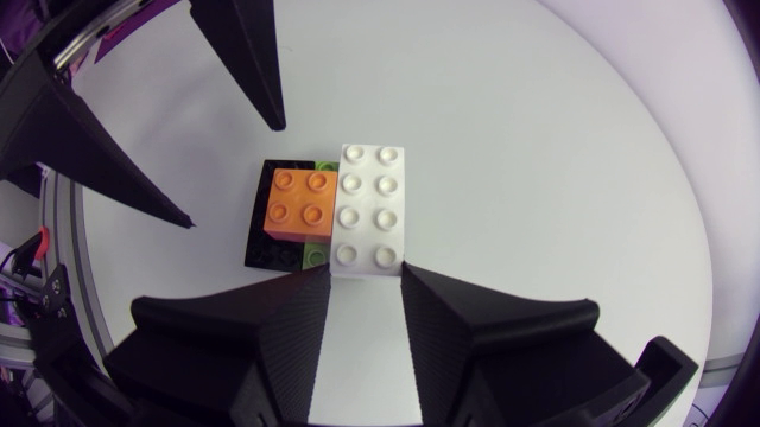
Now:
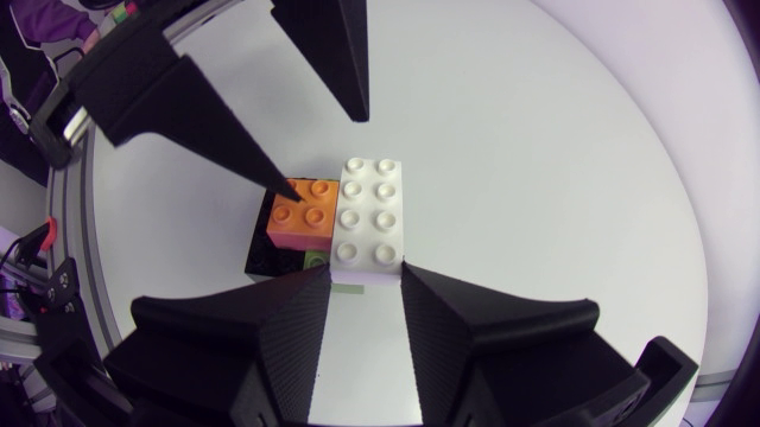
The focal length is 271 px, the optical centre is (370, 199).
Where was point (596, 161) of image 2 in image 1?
[599, 141]
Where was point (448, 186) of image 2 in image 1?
[446, 170]
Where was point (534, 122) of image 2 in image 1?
[533, 104]
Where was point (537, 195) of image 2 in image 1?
[539, 176]
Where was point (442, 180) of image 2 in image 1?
[439, 164]
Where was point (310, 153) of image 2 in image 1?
[304, 144]
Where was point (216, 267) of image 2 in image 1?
[214, 262]
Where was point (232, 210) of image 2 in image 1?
[228, 204]
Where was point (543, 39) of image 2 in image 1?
[538, 22]
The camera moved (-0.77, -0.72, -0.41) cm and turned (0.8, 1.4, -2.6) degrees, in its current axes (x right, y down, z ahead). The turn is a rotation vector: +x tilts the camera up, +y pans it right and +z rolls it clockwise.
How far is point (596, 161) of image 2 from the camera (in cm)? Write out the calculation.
Same point in image 1: (599, 141)
Lens distortion: too large to triangulate
Estimated depth ≈ 24.4 cm
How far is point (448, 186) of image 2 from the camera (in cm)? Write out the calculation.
Same point in image 1: (446, 170)
Lens distortion: small
With the camera's turn undone = (446, 170) rotated by (-0.8, -1.4, 2.6) degrees = (440, 177)
Parallax in y = 177 - 186 = -9 px, too small to triangulate
Estimated depth ≈ 21.6 cm
